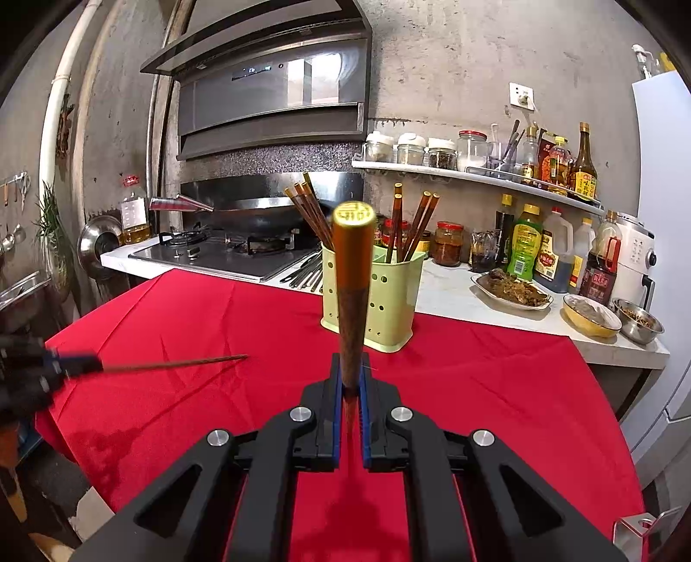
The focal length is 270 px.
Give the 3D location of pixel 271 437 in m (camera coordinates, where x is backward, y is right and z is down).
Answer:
(-0.062, -0.021, 0.038)

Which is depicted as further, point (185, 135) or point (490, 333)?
point (185, 135)

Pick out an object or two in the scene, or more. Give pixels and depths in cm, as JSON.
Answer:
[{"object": "green holder", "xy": [391, 302], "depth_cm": 34.9}, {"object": "counter", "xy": [453, 293], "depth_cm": 59.5}, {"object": "red cloth", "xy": [215, 329], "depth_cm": 40.3}]

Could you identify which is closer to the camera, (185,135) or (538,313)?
(538,313)

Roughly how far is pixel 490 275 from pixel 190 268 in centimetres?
81.8

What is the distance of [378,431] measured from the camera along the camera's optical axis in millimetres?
67

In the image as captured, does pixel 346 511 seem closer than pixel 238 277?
Yes

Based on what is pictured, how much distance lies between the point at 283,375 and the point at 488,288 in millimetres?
491

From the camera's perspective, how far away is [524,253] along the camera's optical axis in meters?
0.69

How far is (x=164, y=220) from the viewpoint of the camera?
1197 millimetres

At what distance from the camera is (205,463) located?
4.6cm

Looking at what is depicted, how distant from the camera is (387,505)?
0.563 ft

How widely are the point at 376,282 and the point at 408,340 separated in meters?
0.12

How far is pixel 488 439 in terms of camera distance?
55 millimetres

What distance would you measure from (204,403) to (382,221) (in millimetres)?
735

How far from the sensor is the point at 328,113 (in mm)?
745

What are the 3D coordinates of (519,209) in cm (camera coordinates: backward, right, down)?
(-68.7, 54.5, -27.4)

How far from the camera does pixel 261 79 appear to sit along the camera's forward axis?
0.71 metres
